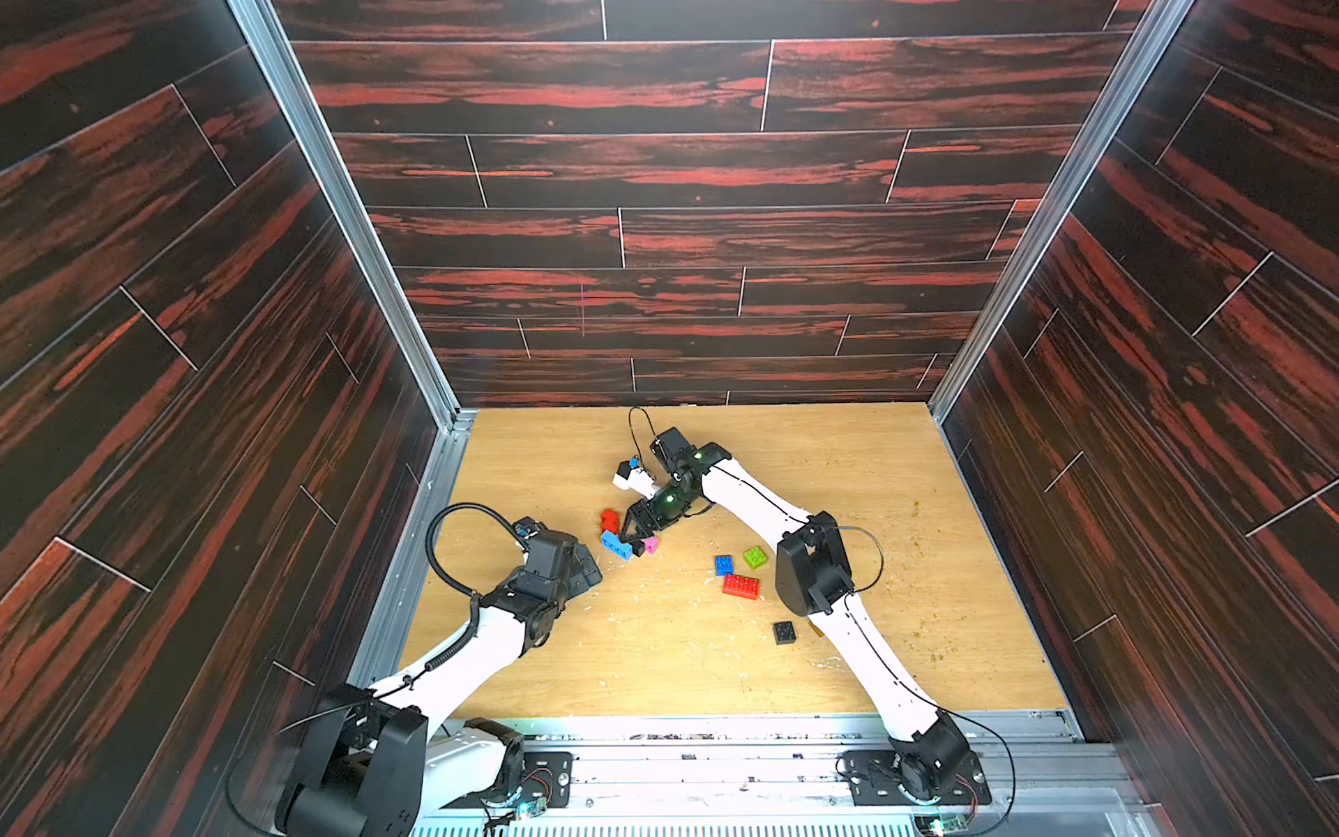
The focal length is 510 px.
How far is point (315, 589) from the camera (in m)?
0.809
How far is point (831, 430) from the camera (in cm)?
119.5
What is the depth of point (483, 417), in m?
1.241
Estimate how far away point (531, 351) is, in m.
1.114
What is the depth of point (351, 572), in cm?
89.9
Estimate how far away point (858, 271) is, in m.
0.961
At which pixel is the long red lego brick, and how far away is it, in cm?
(738, 586), 93.1 cm
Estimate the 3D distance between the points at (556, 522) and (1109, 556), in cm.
93.1
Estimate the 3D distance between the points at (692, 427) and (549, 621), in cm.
65.8
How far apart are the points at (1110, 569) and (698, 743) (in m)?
0.682
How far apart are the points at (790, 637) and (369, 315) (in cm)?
96.9
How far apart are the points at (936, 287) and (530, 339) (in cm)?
82.2
